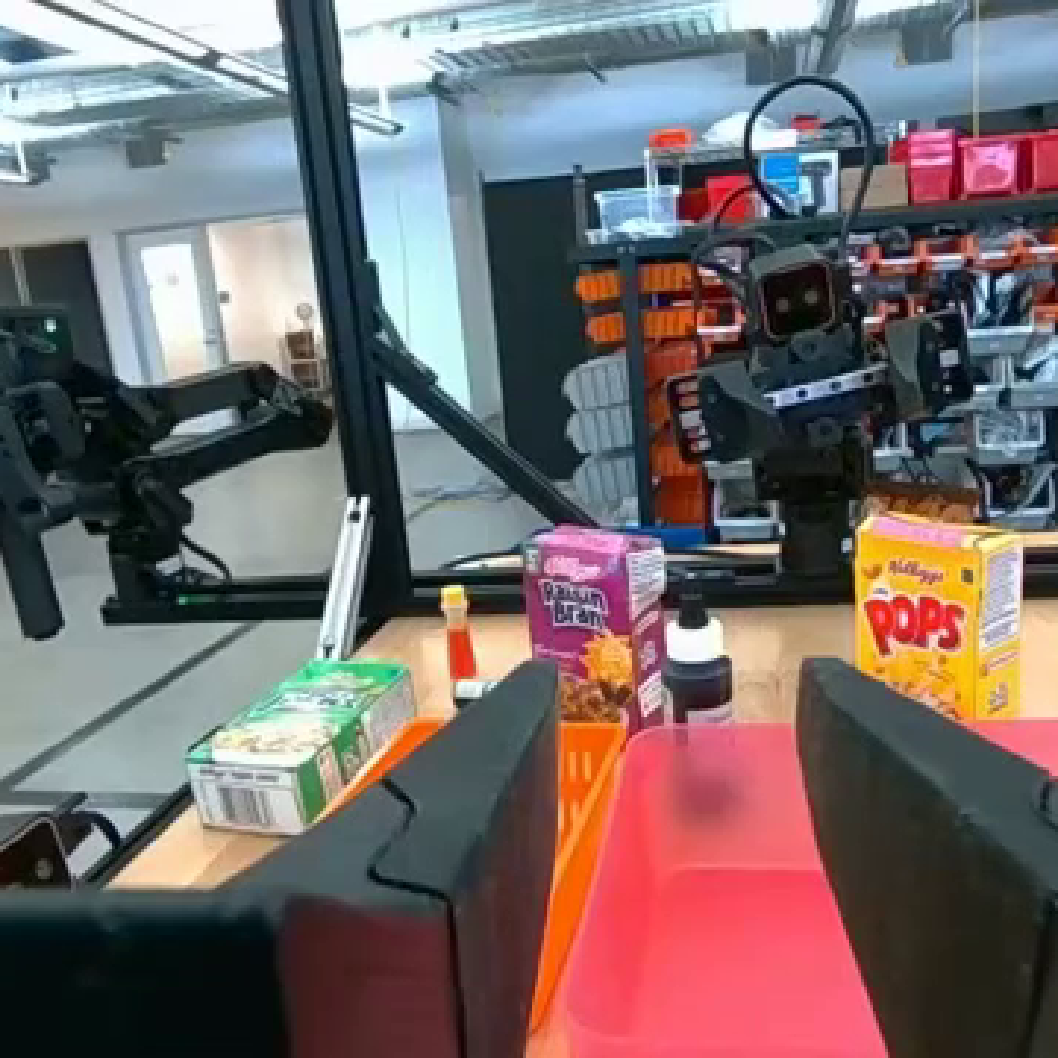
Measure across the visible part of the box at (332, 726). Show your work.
Physical size ≈ 13.5 cm
Endpoints: (202, 820), (407, 672)
Apparent size = √((407 − 202)² + (820 − 672)²) = 253 px
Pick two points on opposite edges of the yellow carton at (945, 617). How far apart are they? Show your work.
Physical size ≈ 8.0 cm
Endpoints: (856, 617), (1018, 617)
Apparent size = 1018 − 856 = 162 px
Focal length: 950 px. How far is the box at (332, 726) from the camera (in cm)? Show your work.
Depth = focal length × physical size / apparent size = 950 × 13.5 / 253 = 50.7 cm
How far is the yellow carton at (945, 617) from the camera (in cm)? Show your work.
Depth = focal length × physical size / apparent size = 950 × 8.0 / 162 = 46.9 cm
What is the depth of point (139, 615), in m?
0.87
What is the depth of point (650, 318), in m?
2.90
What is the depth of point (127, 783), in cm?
249.2
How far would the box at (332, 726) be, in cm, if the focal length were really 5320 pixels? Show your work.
Depth = focal length × physical size / apparent size = 5320 × 13.5 / 253 = 283.9 cm
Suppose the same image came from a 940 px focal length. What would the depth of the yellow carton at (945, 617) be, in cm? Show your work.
Depth = focal length × physical size / apparent size = 940 × 8.0 / 162 = 46.4 cm
